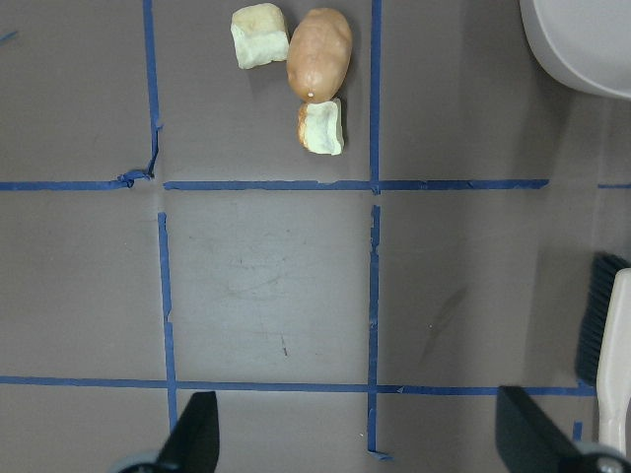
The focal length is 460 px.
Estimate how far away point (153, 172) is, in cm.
50.9
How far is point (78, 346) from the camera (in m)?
0.549
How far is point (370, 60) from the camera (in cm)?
47.9
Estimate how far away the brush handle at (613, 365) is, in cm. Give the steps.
Actual size ≈ 16.7 cm
Opposite edges: (613, 285), (613, 446)
Size in pixels = 446 - 285 = 161 px
Depth = focal length × actual size / size in pixels = 460 × 16.7 / 161 = 47.7 cm
